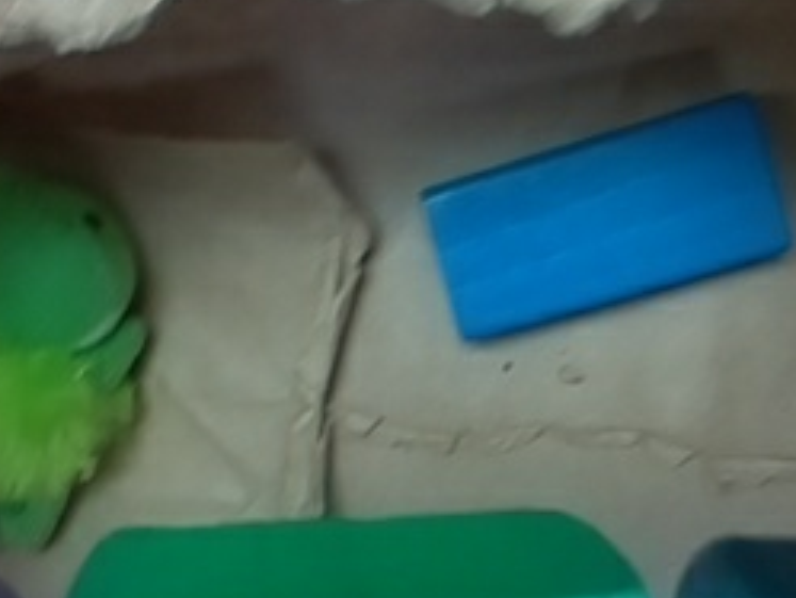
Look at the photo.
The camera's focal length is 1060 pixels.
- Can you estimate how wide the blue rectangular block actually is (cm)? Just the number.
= 3.0
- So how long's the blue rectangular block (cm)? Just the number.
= 6.2
